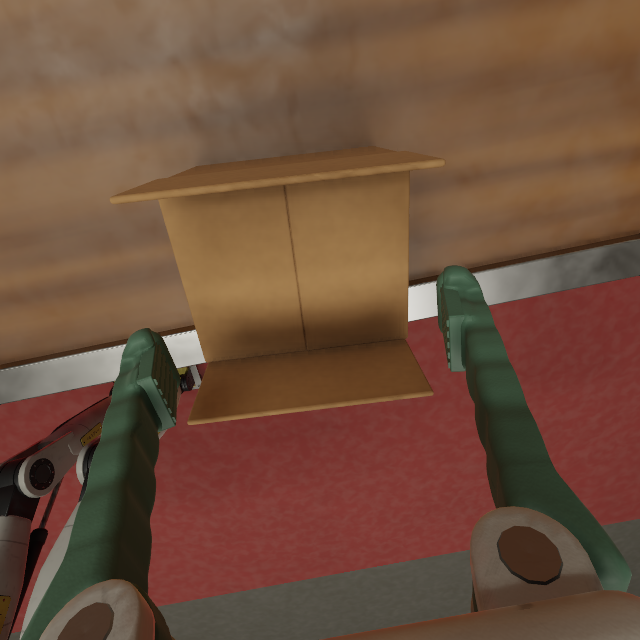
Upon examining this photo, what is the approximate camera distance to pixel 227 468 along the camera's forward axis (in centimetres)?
157.0

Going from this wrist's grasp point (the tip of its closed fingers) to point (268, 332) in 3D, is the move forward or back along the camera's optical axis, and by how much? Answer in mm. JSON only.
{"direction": "forward", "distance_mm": 52}

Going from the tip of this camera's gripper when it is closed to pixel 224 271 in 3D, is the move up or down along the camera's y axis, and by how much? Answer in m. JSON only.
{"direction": "up", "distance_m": 0.030}

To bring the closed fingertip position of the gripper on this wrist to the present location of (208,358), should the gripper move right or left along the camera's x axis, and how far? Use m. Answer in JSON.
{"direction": "left", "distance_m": 0.062}

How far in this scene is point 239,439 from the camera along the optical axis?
59.07 inches

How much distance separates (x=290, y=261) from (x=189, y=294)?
0.061 m

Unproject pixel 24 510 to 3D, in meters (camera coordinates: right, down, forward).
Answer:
(-0.625, 0.403, 0.791)

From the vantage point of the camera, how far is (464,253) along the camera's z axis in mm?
310

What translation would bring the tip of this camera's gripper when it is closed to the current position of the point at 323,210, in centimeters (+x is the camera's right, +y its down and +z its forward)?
(1.0, -6.1, 2.1)

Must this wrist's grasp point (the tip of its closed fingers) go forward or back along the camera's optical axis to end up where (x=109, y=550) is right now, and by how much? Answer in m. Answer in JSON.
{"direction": "back", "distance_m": 0.095}

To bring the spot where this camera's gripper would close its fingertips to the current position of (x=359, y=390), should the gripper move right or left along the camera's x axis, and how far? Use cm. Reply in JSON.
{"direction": "right", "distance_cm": 2.9}

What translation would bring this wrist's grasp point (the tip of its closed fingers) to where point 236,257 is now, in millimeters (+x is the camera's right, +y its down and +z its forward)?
(-38, -38, 30)

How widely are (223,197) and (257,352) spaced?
0.094 meters

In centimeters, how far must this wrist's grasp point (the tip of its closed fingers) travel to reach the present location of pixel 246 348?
7.0

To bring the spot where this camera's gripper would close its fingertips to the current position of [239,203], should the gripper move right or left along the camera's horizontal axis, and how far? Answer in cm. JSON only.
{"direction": "left", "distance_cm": 3.4}

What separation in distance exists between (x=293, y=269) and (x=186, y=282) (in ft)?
0.199

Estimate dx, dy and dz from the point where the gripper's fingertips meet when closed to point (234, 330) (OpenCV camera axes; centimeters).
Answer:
(-4.4, 0.3, 5.0)

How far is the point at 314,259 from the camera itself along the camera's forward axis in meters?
0.209

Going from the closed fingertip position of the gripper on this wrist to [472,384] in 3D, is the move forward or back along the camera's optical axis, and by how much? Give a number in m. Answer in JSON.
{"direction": "back", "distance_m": 0.055}

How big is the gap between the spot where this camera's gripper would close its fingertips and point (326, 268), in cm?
5.0
